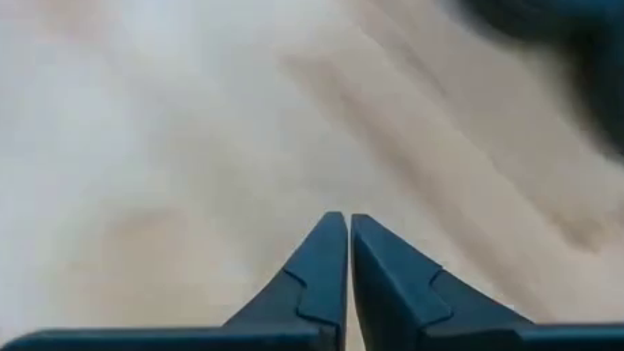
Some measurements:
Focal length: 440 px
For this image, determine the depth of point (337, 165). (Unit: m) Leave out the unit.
0.19
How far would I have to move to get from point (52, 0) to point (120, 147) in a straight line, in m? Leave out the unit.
0.08
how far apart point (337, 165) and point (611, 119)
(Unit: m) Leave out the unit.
0.13
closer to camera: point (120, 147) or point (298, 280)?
point (298, 280)
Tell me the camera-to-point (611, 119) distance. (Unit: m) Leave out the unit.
0.20
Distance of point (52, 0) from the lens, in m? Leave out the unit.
0.19
